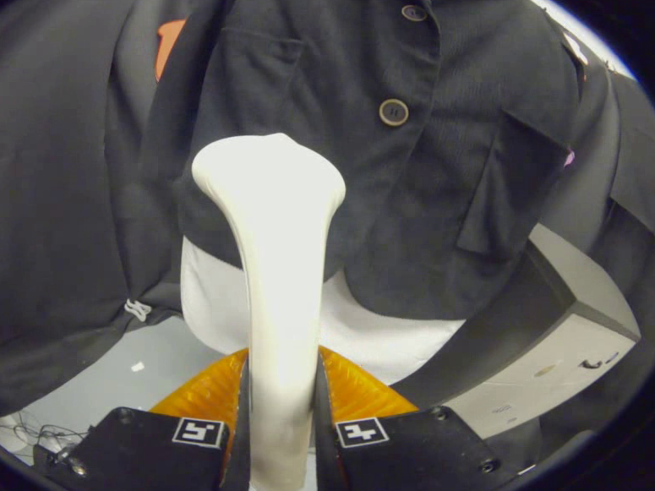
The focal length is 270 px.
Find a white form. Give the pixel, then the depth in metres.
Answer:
[363,330], 0.288 metres

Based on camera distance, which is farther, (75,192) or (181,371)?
(181,371)

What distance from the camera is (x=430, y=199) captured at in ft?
0.706

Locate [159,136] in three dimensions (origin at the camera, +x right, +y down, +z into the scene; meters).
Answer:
(-0.166, -0.129, 0.216)

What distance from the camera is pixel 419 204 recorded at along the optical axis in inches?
8.59

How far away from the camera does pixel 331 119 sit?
19.0 centimetres

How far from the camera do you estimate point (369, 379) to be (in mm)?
106

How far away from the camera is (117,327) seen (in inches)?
41.31

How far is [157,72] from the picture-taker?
19.50 inches

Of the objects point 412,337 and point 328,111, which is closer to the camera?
point 328,111

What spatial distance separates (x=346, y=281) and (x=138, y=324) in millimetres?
1488

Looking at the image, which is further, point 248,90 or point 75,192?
point 75,192

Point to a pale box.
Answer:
(541,373)

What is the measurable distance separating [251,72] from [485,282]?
1.015 feet

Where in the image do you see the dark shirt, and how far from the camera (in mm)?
(347, 128), 192 mm

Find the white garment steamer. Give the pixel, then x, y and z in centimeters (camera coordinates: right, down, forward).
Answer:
(277, 271), at (-2.3, 1.4, 12.6)

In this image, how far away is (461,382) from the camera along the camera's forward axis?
27.6cm

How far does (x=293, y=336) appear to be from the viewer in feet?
0.381

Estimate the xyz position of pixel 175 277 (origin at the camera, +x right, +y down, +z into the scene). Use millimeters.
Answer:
(-696, 175, 1112)

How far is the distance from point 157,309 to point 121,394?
0.605 meters

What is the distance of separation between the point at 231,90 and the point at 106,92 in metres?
0.720
